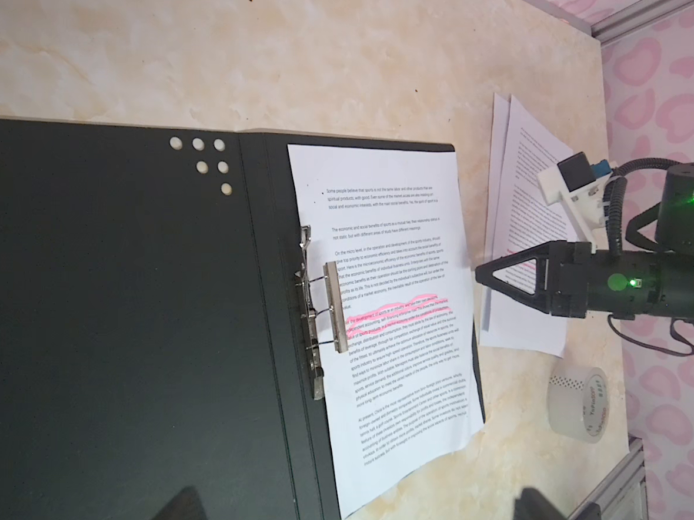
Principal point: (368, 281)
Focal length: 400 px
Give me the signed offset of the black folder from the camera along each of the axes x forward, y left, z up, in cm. (22.8, 17.1, -3.4)
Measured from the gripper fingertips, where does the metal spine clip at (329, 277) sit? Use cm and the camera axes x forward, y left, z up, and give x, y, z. (21.6, 2.1, 5.7)
